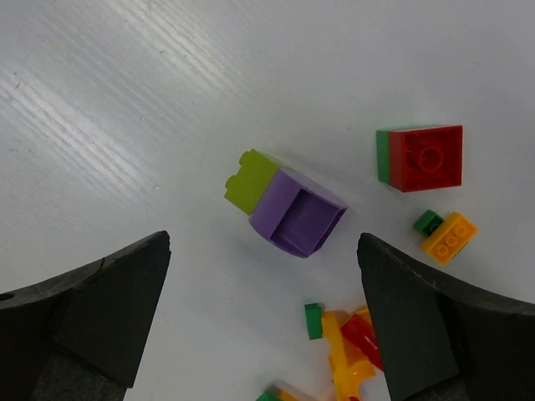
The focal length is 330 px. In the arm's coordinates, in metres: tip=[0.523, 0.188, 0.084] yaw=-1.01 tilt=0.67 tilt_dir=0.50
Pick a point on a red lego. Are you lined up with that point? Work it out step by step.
Red lego: at (426, 154)
Spot straight below the gripper: (262, 231)
Error right in the picture ≈ 0.088 m
Error up in the picture ≈ 0.035 m
Picture right, in the arm's axes = (cos(yaw), sin(yaw)) = (cos(-1.01), sin(-1.01)) = (0.532, -0.847)
Picture up, in the arm's axes = (-sin(yaw), cos(yaw)) = (0.847, 0.532)
Move = error right · picture right + error up · picture up = 0.088 · (0.532, -0.847) + 0.035 · (0.847, 0.532) = (0.076, -0.056) m
New position = tip + move = (0.523, 0.188) + (0.076, -0.056) = (0.599, 0.132) m
Length of the move = √(0.076² + (-0.056)²) = 0.094 m
Lined up (within 0.02 m)? 0.094 ≥ 0.02, so no
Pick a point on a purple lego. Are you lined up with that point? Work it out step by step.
Purple lego: at (296, 215)
Spot straight below the gripper: (262, 231)
Error right in the picture ≈ 0.017 m
Error up in the picture ≈ 0.007 m
Picture right, in the arm's axes = (cos(yaw), sin(yaw)) = (cos(-1.01), sin(-1.01)) = (0.532, -0.847)
Picture up, in the arm's axes = (-sin(yaw), cos(yaw)) = (0.847, 0.532)
Move = error right · picture right + error up · picture up = 0.017 · (0.532, -0.847) + 0.007 · (0.847, 0.532) = (0.015, -0.011) m
New position = tip + move = (0.523, 0.188) + (0.015, -0.011) = (0.538, 0.177) m
Length of the move = √(0.015² + (-0.011)²) = 0.019 m
Lined up (within 0.02 m)? 0.019 < 0.02, so yes
